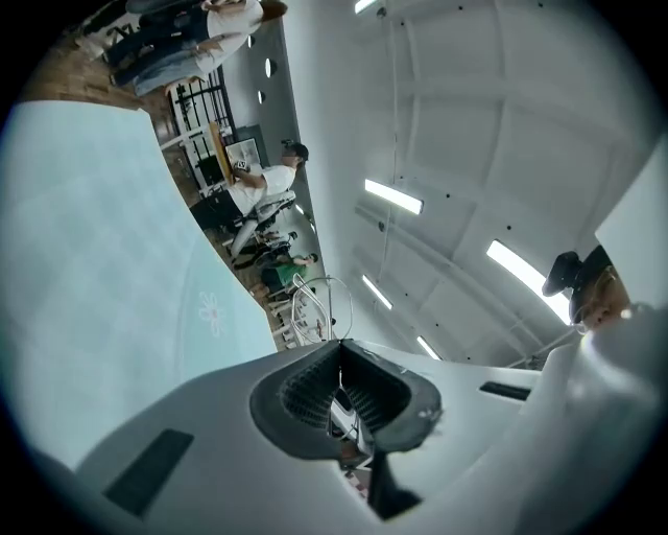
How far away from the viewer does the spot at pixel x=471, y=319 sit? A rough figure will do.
That's 249cm.

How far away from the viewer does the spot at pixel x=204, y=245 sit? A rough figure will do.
That's 52cm.

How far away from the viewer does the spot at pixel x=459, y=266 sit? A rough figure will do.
That's 249cm.

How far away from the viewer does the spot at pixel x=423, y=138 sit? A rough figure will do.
That's 214cm.

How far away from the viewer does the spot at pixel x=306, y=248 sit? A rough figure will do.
That's 564cm.

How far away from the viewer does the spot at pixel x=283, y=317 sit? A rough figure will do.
That's 458cm.

